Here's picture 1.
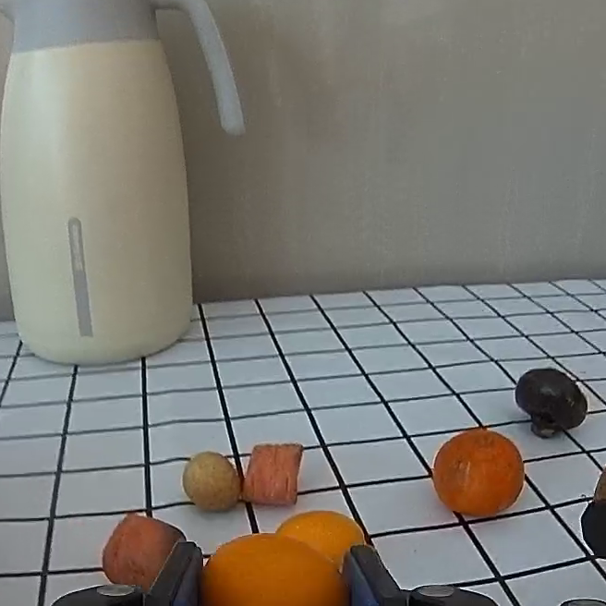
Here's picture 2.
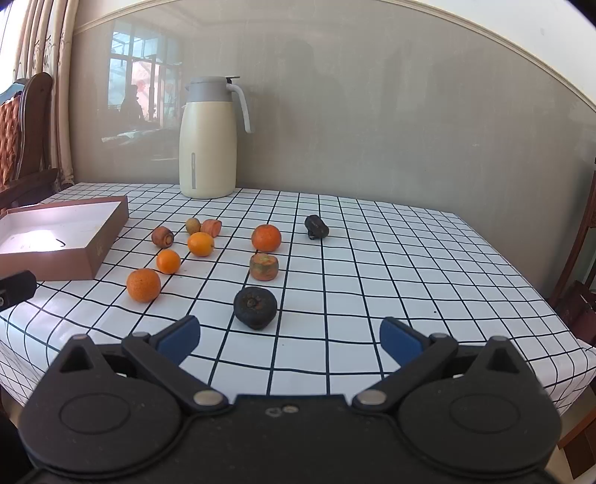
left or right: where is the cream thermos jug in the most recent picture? Left
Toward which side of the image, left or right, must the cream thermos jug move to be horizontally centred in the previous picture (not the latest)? Right
